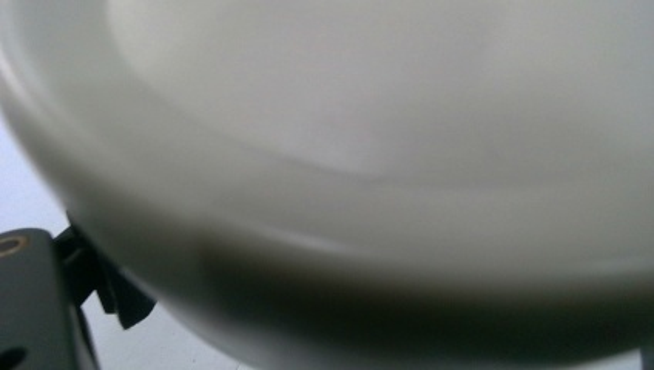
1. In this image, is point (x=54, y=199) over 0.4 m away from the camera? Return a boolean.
False
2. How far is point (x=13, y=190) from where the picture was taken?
22.2 cm.
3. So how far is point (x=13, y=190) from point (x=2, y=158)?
3.5 cm.
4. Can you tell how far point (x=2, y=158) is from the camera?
23.7 cm.
